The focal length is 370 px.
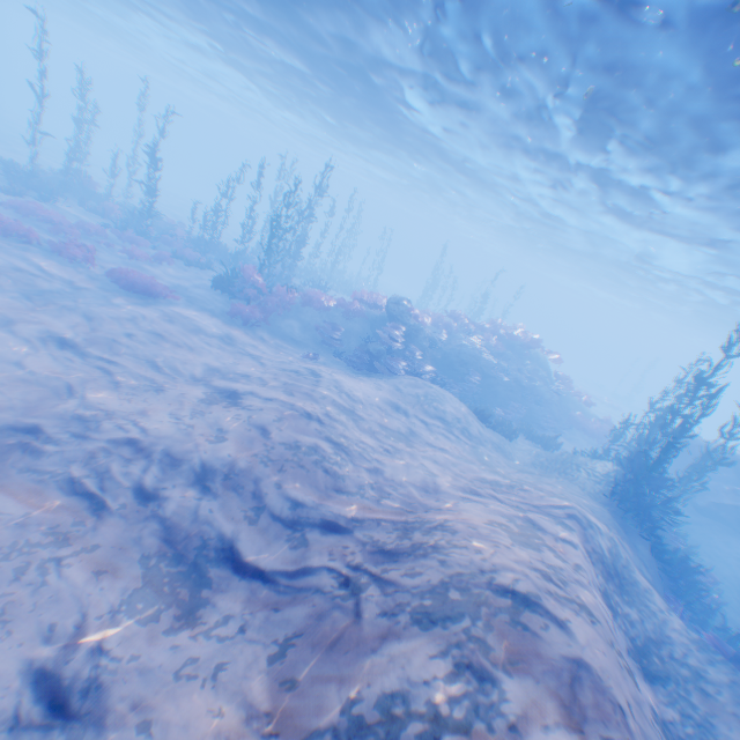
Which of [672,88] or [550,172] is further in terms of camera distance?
[550,172]

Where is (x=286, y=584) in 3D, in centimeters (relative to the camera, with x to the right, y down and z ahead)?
(-123, 315, 544)

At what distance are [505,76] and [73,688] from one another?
18317 mm

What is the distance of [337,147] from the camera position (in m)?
43.0

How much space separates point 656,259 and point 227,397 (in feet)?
101

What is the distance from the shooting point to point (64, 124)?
6406cm

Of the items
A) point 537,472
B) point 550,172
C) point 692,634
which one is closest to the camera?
point 692,634

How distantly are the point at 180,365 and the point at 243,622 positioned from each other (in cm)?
844

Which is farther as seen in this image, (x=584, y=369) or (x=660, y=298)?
(x=584, y=369)

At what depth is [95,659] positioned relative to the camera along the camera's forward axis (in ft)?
14.0

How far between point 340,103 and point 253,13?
8581 mm

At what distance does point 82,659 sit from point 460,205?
4578 cm

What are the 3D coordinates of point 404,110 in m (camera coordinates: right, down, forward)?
(1.94, -14.73, 21.00)

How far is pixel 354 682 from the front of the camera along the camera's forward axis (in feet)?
12.3

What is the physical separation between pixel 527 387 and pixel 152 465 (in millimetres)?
21541

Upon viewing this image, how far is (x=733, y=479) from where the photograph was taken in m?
19.7

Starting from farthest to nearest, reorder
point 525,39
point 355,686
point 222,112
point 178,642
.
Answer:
point 222,112 → point 525,39 → point 178,642 → point 355,686

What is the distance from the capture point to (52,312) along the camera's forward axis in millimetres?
11289

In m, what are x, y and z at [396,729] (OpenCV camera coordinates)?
(0.23, 3.18, 3.28)

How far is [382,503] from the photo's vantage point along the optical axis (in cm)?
761

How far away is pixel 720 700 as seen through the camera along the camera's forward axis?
6344 mm

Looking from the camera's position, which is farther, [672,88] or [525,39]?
[525,39]

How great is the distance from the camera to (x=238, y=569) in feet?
18.5
